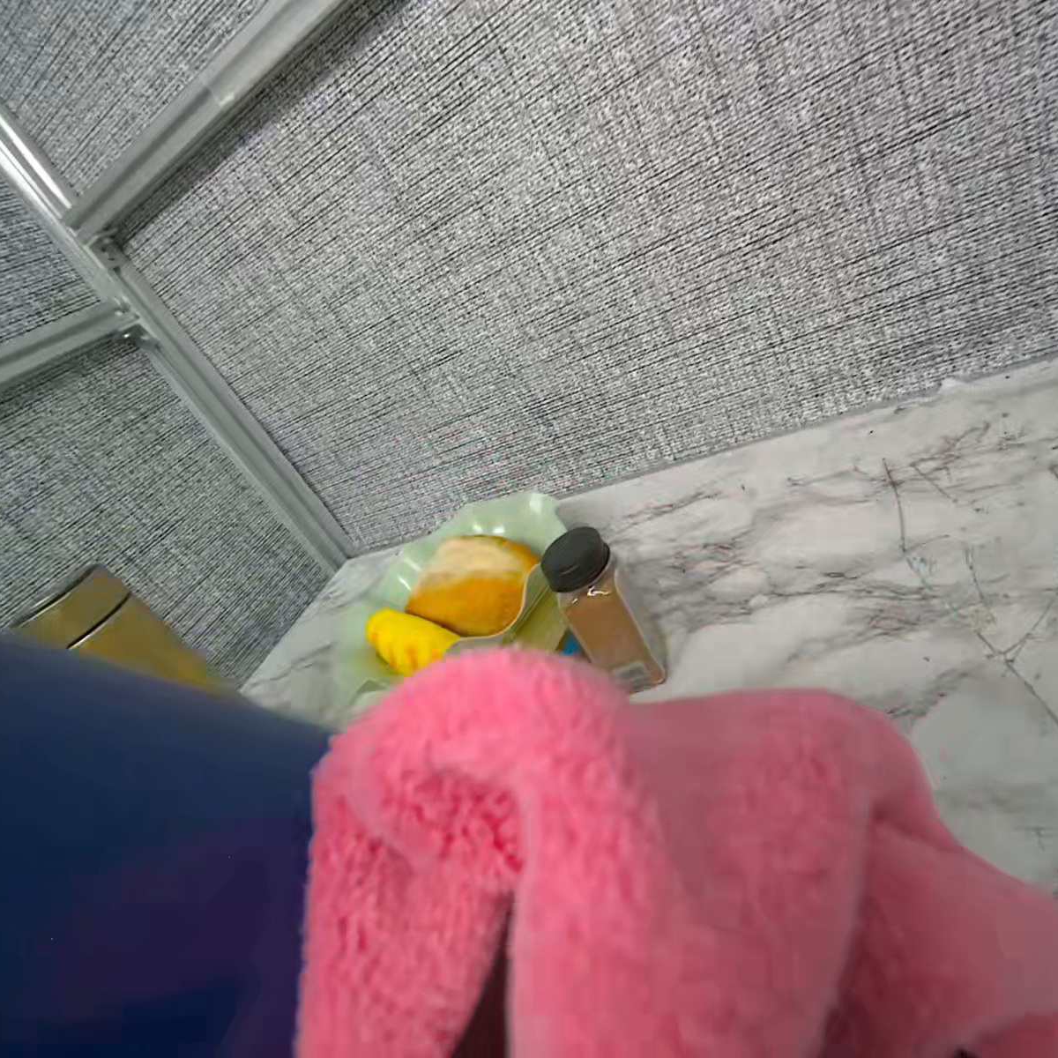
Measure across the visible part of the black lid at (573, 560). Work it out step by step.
Physical span ~ 4.0 cm
Edges: (547, 579), (602, 540)
Span in the image = sqrt((602 - 547)**2 + (579 - 540)**2) = 67 px
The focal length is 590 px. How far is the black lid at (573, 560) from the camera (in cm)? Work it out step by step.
Depth = focal length * physical span / span in the image = 590 * 4.0 / 67 = 35.2 cm
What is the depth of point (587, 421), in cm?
65.3
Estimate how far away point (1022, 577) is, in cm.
32.9
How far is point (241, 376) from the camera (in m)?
0.786
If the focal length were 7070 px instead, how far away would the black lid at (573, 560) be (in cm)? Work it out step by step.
Depth = focal length * physical span / span in the image = 7070 * 4.0 / 67 = 422.1 cm
